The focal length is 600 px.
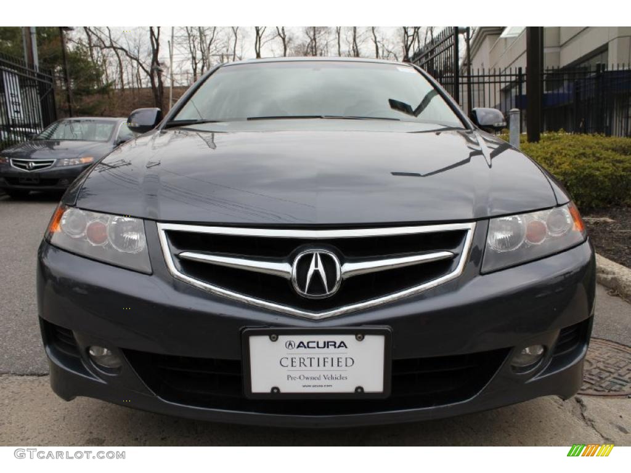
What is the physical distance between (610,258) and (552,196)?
2.77m

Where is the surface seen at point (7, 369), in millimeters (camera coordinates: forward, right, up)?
(2633, -1363, -587)

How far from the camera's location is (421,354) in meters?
1.61

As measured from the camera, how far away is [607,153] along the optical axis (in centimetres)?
650

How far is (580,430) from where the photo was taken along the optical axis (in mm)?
2098

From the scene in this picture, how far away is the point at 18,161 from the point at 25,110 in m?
4.13

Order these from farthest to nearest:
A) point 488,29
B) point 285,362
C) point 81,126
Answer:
point 488,29
point 81,126
point 285,362

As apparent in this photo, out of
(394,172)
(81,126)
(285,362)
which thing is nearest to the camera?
(285,362)

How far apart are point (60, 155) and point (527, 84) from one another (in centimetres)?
686

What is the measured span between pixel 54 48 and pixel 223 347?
107ft

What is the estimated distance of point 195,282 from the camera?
1.64m

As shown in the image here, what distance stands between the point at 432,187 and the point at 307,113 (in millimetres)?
1174

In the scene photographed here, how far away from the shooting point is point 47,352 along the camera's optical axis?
6.04 feet

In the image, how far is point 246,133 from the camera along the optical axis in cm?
241

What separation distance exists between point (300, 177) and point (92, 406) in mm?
1224

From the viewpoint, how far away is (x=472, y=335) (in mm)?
1618

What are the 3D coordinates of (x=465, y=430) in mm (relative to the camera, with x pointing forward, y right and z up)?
(2070, 522, -674)

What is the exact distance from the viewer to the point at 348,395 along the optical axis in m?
1.63

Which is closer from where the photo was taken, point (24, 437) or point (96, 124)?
point (24, 437)

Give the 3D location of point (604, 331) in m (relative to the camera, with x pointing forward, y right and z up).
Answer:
(3.14, 1.52, -0.50)

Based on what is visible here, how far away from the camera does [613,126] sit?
17062 millimetres

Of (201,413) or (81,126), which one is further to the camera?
(81,126)

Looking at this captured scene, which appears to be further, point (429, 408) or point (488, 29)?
point (488, 29)
